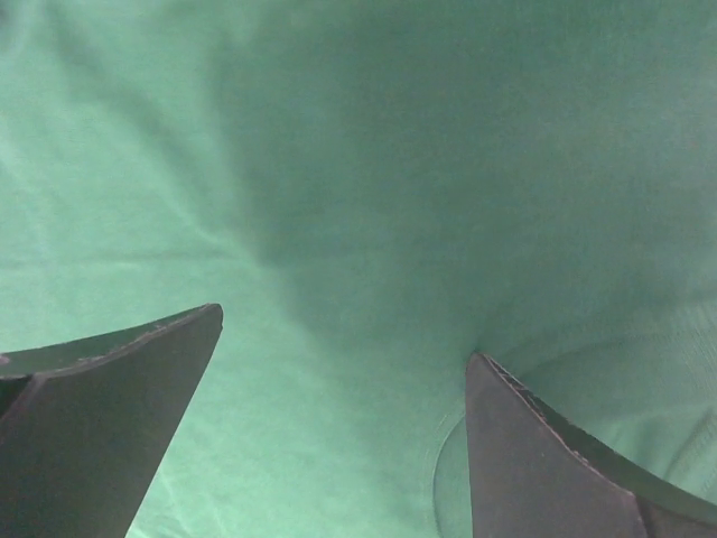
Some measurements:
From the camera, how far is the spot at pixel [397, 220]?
0.153m
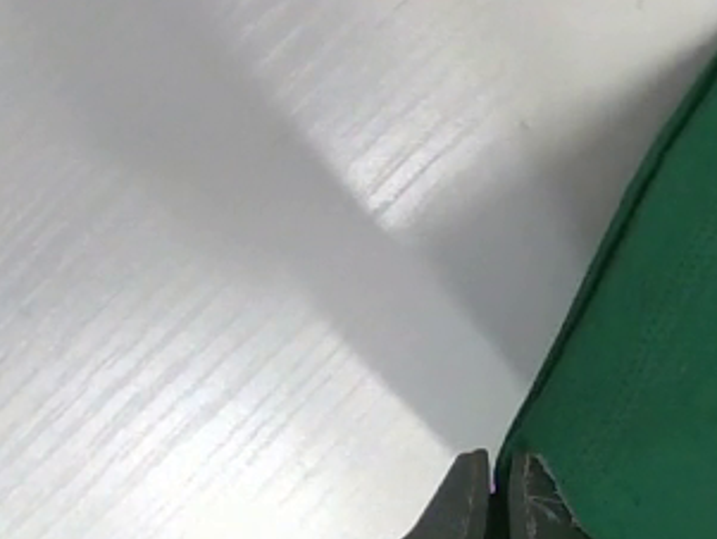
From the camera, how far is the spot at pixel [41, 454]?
0.193m
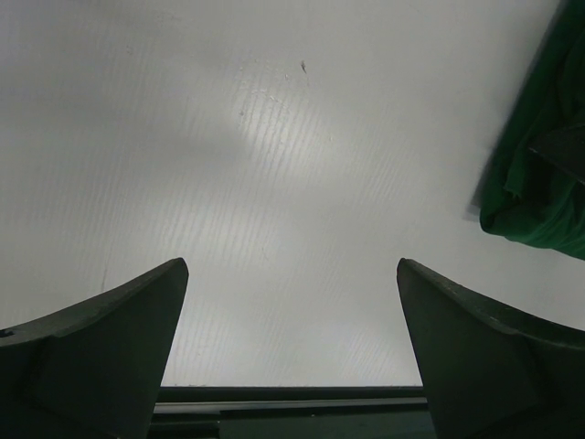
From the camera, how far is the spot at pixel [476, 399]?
0.086m
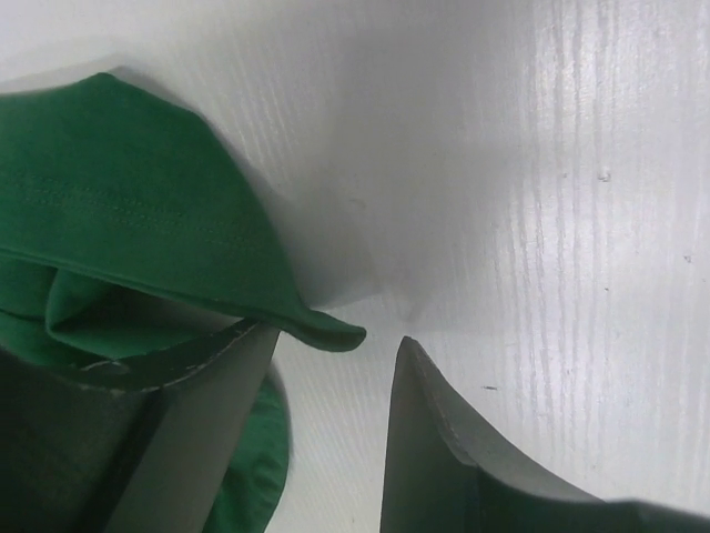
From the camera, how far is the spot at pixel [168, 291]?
0.137m
